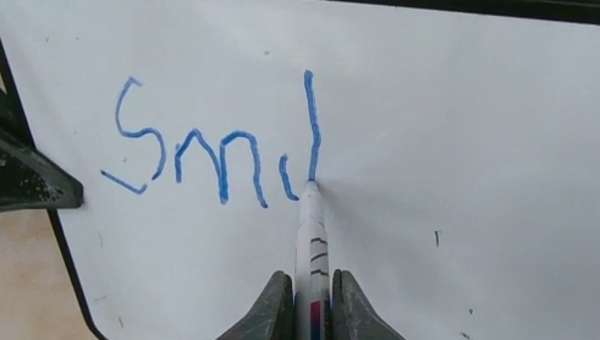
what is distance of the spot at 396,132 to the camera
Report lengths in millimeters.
178 mm
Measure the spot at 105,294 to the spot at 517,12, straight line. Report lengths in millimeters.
243 mm
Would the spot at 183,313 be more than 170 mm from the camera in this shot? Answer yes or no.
Yes
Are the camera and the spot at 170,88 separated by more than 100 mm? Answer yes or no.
Yes
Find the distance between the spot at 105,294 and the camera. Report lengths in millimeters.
286 mm
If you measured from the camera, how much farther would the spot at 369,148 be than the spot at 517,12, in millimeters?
37 mm
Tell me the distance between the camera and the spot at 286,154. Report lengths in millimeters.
199 mm
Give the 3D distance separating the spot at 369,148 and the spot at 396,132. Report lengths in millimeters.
12 mm
